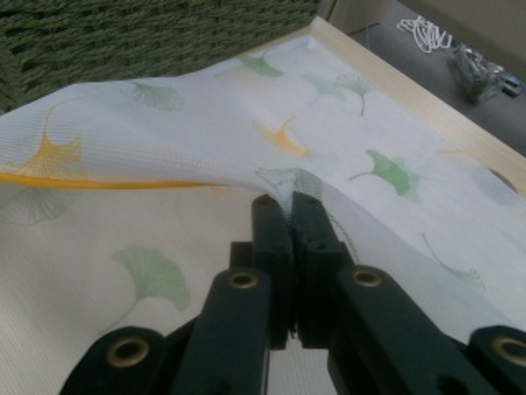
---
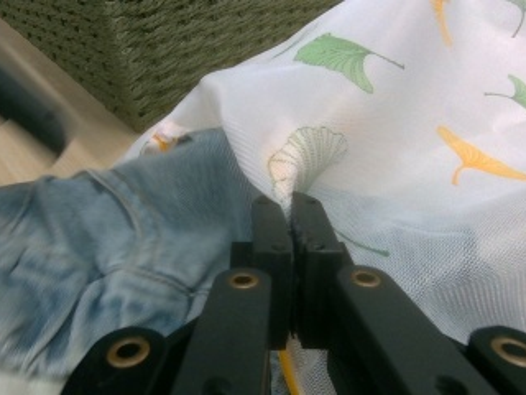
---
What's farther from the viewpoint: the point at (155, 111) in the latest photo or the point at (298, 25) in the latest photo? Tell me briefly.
Farther: the point at (298, 25) in the latest photo
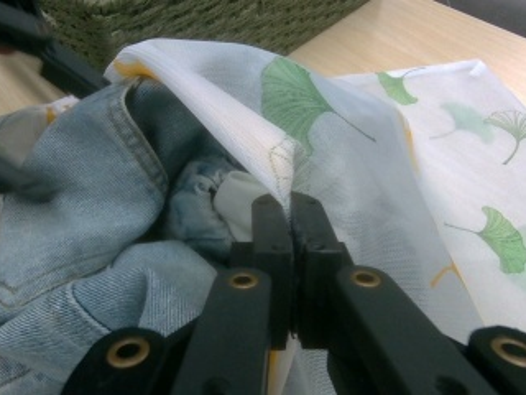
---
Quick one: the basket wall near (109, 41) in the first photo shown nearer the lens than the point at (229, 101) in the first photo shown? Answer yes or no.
yes
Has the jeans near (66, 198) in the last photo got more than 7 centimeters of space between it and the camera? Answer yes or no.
yes
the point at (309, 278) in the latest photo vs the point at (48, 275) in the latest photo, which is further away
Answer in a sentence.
The point at (48, 275) in the latest photo sits farther back.
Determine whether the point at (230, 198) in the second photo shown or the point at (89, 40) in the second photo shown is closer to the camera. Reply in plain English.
The point at (230, 198) in the second photo shown, it seems.
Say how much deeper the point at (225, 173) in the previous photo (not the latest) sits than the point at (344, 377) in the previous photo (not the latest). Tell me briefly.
Just about 6.4 centimeters.
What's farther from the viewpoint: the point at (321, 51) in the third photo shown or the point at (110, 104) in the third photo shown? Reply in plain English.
Looks like the point at (321, 51) in the third photo shown.
